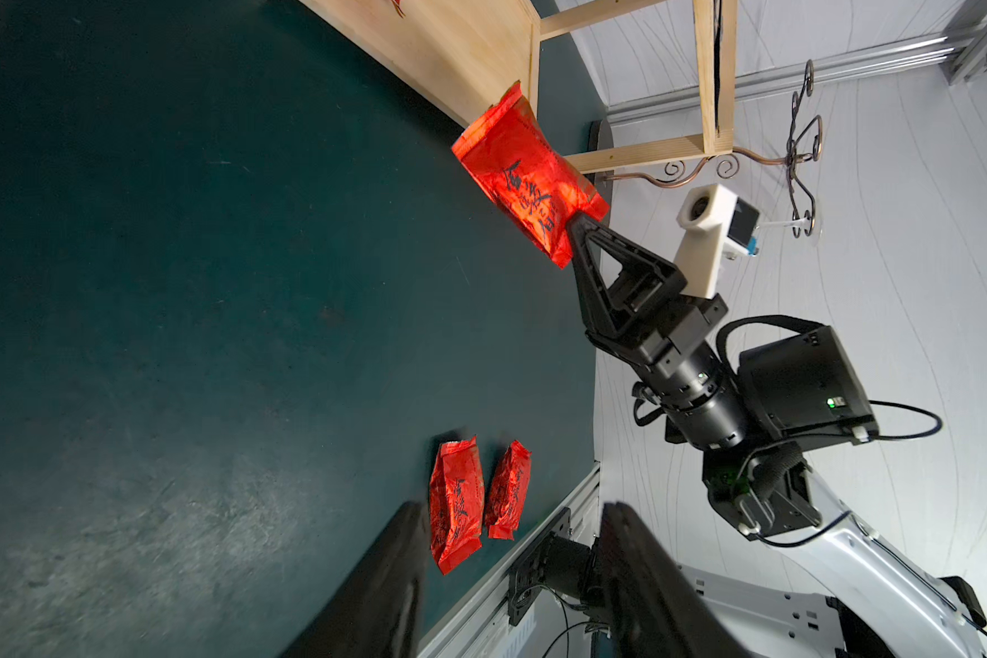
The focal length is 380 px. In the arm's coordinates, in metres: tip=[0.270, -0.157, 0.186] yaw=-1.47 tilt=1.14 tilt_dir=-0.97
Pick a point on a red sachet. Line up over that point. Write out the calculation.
Red sachet: at (528, 180)
Where the gripper would land: (188, 424)
Offset right in the picture ≈ 0.120 m
Offset up in the picture ≈ 0.123 m
Picture right, in the arm's axes = (cos(yaw), sin(yaw)) = (cos(-1.47), sin(-1.47)) = (0.101, -0.995)
Picture up, in the arm's axes = (-sin(yaw), cos(yaw)) = (0.995, 0.101)
Move = offset right * picture right + offset up * picture up = 0.120 * (0.101, -0.995) + 0.123 * (0.995, 0.101) = (0.135, -0.107) m
New position = tip + move = (0.270, -0.157) + (0.135, -0.107) = (0.405, -0.264) m
Length of the move = sqrt(0.135^2 + (-0.107)^2) = 0.172 m
Lined up to begin with (within 0.02 m)? 0.172 >= 0.02, so no
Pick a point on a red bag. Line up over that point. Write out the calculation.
Red bag: at (509, 482)
Where the gripper would land: (188, 424)
Offset right in the picture ≈ 0.272 m
Offset up in the picture ≈ -0.129 m
Picture right, in the arm's axes = (cos(yaw), sin(yaw)) = (cos(-1.47), sin(-1.47)) = (0.101, -0.995)
Picture up, in the arm's axes = (-sin(yaw), cos(yaw)) = (0.995, 0.101)
Move = offset right * picture right + offset up * picture up = 0.272 * (0.101, -0.995) + (-0.129) * (0.995, 0.101) = (-0.101, -0.284) m
New position = tip + move = (0.270, -0.157) + (-0.101, -0.284) = (0.169, -0.441) m
Length of the move = sqrt((-0.101)^2 + (-0.284)^2) = 0.301 m
Lined up to begin with (within 0.02 m)? 0.301 >= 0.02, so no
